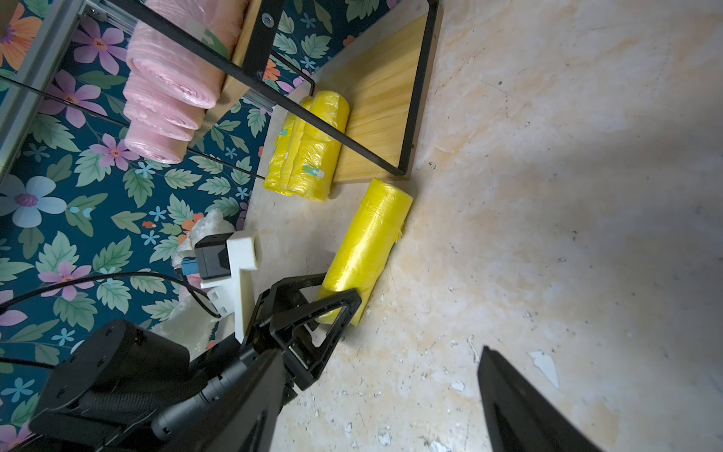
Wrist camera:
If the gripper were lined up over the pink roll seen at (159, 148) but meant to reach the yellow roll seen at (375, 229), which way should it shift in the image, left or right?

Right

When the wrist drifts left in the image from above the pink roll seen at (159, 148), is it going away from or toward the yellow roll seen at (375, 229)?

Away from

